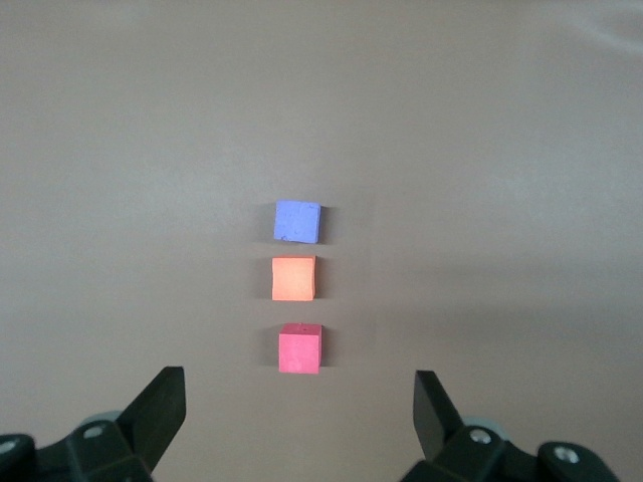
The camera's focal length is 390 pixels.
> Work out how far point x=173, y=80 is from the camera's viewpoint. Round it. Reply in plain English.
It's 0.62 metres away.
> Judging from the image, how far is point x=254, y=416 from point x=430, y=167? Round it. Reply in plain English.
Estimated: 0.50 metres.
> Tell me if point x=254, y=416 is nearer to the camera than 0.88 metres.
yes
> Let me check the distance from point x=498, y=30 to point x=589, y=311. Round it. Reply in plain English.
Best guess: 0.46 metres.
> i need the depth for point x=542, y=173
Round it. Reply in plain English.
Point x=542, y=173 sits about 0.60 metres away.
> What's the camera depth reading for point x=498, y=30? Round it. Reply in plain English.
Roughly 0.59 metres from the viewpoint.
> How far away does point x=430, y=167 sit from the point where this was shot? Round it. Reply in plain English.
I'd say 0.61 metres.
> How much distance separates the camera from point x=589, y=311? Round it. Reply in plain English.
Its depth is about 0.61 metres.
